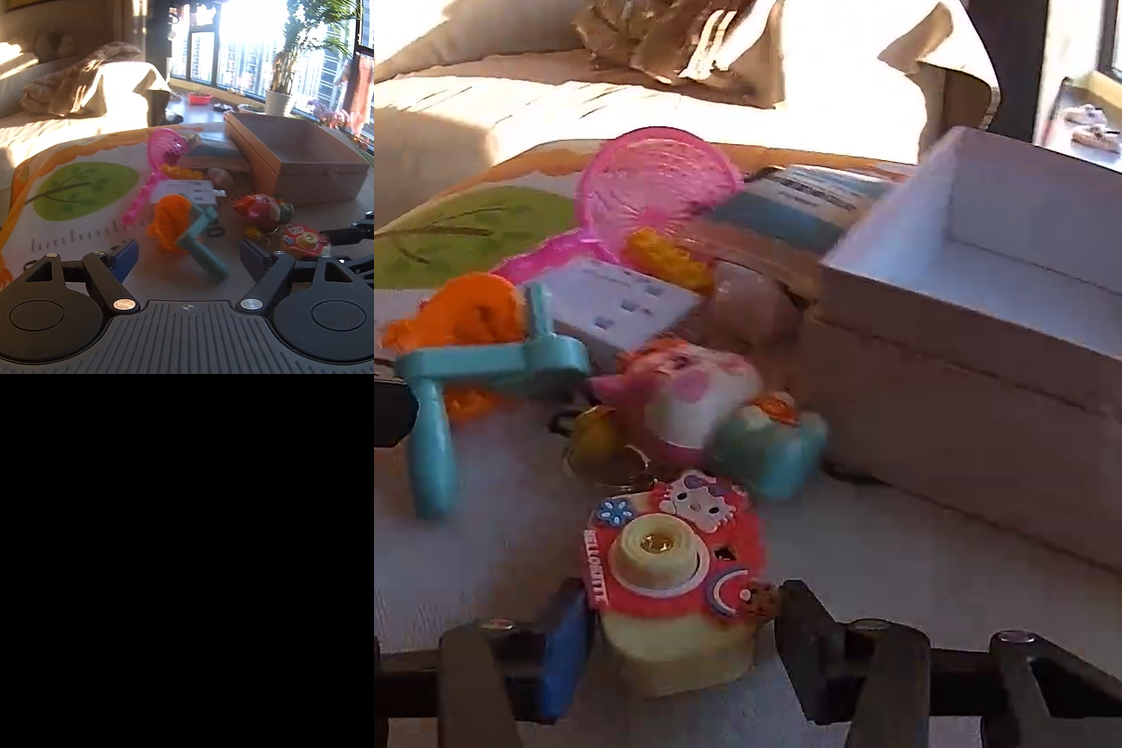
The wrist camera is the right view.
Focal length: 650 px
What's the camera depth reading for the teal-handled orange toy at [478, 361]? 204mm
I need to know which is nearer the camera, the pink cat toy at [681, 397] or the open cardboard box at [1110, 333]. the pink cat toy
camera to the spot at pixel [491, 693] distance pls 69mm
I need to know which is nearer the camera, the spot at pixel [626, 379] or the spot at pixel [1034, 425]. the spot at pixel [1034, 425]
